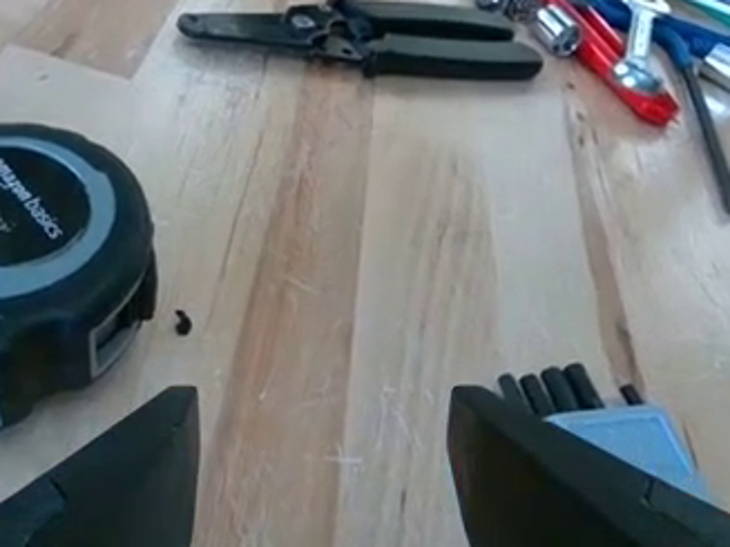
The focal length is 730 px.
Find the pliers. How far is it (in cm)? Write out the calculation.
Pixel: (394, 39)
Edges: (180, 17), (539, 55)
Span in pixels = sqrt((539 - 180)**2 + (55 - 17)**2) = 361 px
True span ~ 15.7 cm
Distance = focal length * true span / span in pixels = 730 * 15.7 / 361 = 31.7 cm
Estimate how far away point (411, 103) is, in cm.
28.5
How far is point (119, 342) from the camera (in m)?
0.155
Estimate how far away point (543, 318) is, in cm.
21.6
